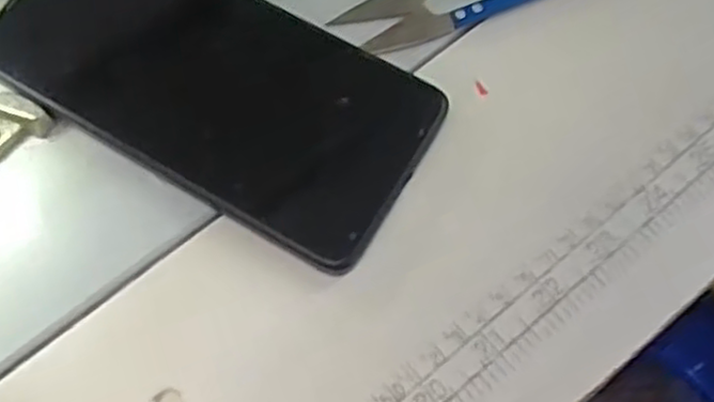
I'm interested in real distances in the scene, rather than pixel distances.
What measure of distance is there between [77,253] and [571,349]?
167mm

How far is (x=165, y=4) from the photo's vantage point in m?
0.293

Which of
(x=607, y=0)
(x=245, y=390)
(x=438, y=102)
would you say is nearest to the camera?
(x=245, y=390)

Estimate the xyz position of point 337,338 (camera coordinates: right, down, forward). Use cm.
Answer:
(-0.7, 4.4, 25.6)

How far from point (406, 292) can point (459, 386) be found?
3.4 centimetres

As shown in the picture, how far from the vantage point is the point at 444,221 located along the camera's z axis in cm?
27.1

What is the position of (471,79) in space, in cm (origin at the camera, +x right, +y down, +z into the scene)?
(4.2, -4.5, 29.2)

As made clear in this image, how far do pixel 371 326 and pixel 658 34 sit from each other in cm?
15.9

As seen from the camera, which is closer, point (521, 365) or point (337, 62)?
point (521, 365)

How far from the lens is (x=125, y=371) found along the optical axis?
0.252 meters

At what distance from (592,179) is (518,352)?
0.224 feet

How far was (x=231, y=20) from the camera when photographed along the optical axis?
290 mm

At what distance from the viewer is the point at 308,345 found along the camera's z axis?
255 millimetres

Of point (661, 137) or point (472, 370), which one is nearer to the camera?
point (472, 370)

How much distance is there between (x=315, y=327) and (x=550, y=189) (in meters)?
0.095

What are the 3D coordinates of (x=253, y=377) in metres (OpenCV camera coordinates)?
(-0.033, 0.056, 0.250)

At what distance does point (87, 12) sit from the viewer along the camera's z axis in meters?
0.288

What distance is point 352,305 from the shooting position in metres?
0.260

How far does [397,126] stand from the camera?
10.71 inches

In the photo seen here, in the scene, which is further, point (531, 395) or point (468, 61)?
point (468, 61)

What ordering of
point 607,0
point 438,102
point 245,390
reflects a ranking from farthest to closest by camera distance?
point 607,0, point 438,102, point 245,390

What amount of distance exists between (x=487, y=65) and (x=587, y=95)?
0.040 metres

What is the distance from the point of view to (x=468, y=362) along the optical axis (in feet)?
0.832
